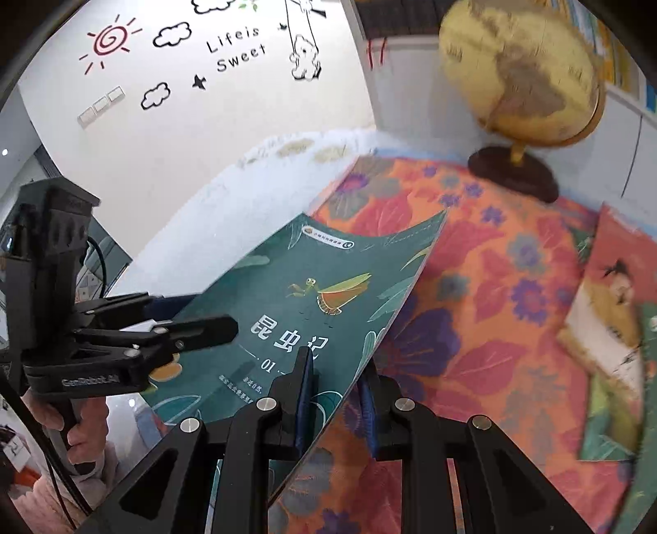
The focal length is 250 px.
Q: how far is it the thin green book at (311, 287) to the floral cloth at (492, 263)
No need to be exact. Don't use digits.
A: Fifteen centimetres.
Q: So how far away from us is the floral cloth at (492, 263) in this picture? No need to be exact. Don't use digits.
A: Eighteen centimetres.
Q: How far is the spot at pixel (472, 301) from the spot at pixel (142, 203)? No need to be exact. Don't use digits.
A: One hundred forty-two centimetres.
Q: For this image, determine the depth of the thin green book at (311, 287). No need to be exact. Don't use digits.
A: Eighteen centimetres.
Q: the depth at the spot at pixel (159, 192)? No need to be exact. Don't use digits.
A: One hundred three centimetres.
